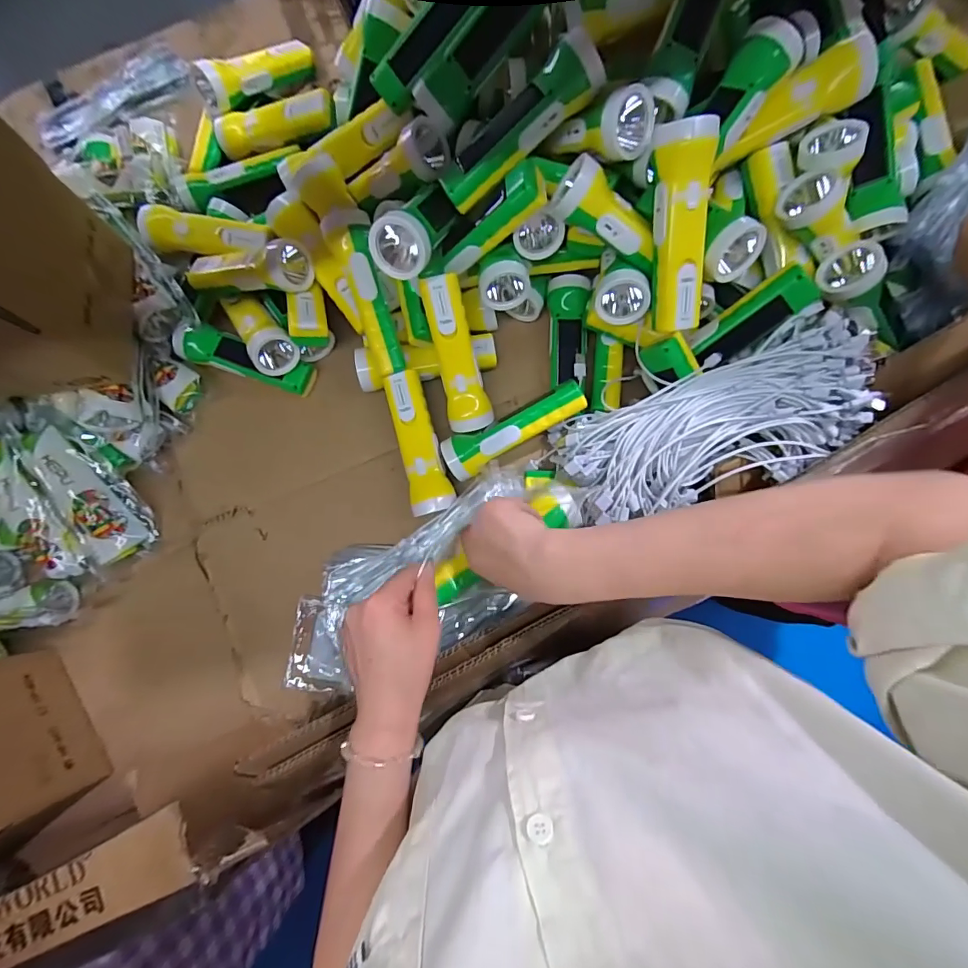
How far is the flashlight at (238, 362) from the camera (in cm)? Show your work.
Endpoints: (172, 335), (314, 378)
True size ≈ 18.2 cm
Size in pixels = √((314 − 172)² + (378 − 335)²) = 148 px
Focal length ≈ 450 px
Depth = focal length × true size / size in pixels = 450 × 18.2 / 148 = 55.3 cm
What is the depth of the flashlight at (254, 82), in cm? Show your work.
Endpoints: (198, 90), (315, 60)
True size ≈ 15.5 cm
Size in pixels = √((315 − 198)² + (90 − 60)²) = 121 px
Depth = focal length × true size / size in pixels = 450 × 15.5 / 121 = 57.6 cm
